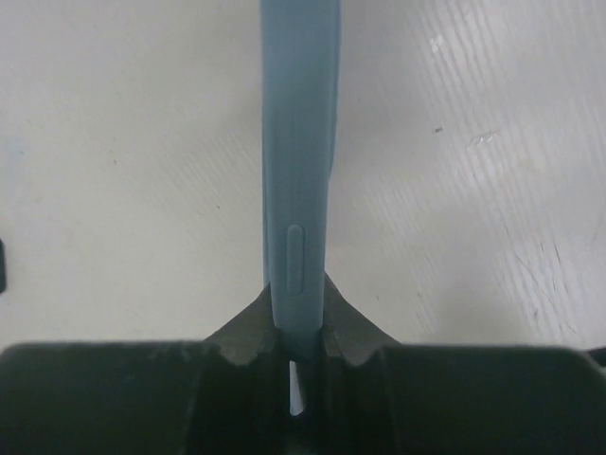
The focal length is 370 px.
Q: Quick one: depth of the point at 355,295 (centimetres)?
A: 26.4 centimetres from the camera.
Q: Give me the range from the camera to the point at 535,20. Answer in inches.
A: I'd estimate 6.8 inches.
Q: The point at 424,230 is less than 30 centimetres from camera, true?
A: Yes
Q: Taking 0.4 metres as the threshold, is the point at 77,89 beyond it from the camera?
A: No
